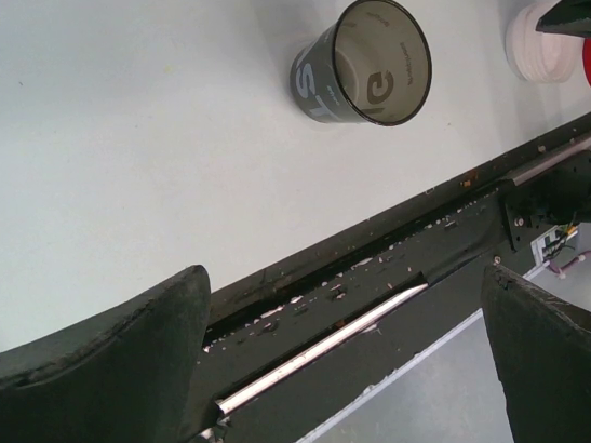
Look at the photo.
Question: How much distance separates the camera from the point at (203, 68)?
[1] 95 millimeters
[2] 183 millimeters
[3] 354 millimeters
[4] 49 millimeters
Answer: 3

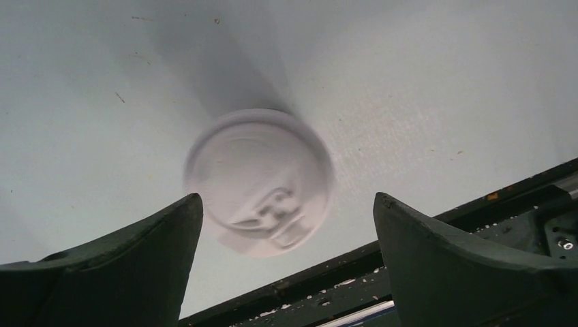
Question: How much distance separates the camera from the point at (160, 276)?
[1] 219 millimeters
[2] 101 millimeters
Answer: 2

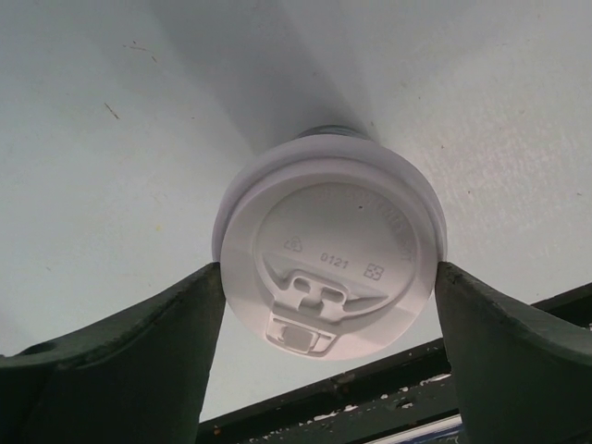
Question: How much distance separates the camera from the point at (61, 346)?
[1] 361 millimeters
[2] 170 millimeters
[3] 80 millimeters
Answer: 3

